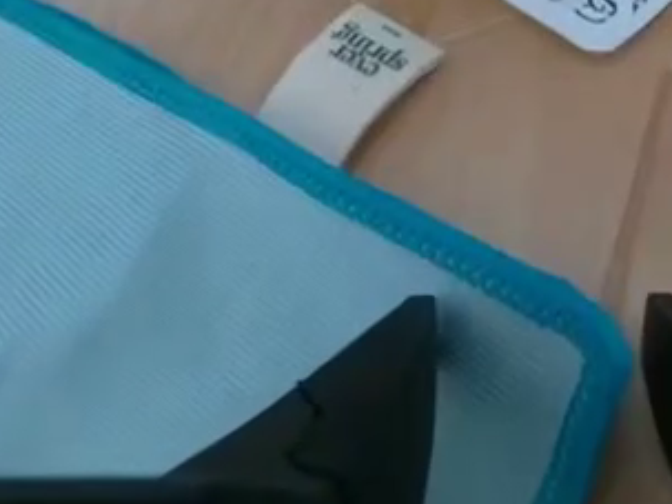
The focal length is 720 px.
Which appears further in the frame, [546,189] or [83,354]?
[83,354]

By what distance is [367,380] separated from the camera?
3.06 inches

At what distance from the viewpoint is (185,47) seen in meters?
0.152

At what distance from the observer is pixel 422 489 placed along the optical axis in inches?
3.68

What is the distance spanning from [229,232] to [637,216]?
0.228ft

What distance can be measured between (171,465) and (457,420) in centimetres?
4.6

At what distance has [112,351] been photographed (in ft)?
0.434

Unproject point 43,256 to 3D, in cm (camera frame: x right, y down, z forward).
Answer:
(-5.3, 0.0, 14.5)

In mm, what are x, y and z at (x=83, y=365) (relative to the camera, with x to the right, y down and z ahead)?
(-42, 19, 134)

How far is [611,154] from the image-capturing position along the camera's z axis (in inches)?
4.33

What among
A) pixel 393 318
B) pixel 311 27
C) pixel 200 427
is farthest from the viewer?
pixel 311 27

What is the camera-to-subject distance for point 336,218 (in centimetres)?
12.4

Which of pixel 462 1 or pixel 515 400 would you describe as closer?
pixel 515 400

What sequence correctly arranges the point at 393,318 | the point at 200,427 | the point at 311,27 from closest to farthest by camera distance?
the point at 393,318 → the point at 200,427 → the point at 311,27

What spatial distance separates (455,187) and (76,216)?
0.238ft

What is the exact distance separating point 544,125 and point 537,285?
0.096ft

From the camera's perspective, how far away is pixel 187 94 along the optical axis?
143 mm

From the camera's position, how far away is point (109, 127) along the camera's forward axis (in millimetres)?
150

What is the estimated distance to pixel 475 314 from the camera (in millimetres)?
109

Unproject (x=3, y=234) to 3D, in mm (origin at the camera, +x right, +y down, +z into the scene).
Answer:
(-62, -4, 151)

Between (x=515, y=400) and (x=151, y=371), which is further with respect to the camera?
(x=151, y=371)

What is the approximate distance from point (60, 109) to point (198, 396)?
0.070 meters

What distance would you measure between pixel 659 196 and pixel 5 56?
0.139m
